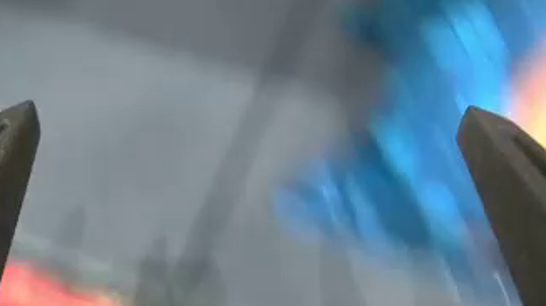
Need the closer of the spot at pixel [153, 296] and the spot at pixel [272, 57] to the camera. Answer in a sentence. The spot at pixel [153, 296] sits closer.
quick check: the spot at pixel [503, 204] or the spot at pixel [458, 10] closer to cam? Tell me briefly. The spot at pixel [503, 204], I think.
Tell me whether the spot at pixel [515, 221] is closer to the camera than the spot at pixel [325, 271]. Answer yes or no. Yes
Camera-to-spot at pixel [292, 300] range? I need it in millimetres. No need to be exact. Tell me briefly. 231 mm.
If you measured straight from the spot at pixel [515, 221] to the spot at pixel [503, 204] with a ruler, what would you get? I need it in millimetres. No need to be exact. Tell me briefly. ~5 mm
